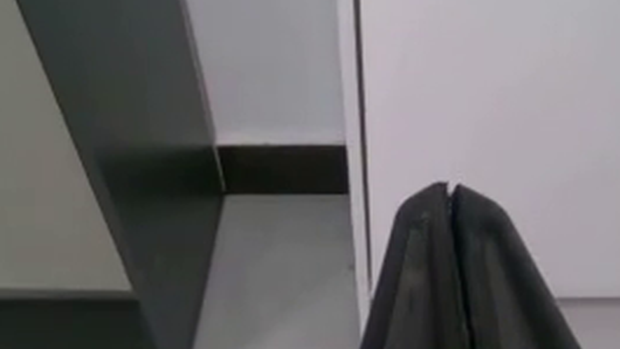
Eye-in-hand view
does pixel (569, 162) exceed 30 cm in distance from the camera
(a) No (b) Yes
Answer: b
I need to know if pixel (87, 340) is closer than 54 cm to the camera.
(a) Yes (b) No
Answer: b
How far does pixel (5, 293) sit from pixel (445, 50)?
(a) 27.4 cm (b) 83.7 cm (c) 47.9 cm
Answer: c
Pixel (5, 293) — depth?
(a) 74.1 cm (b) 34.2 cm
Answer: a
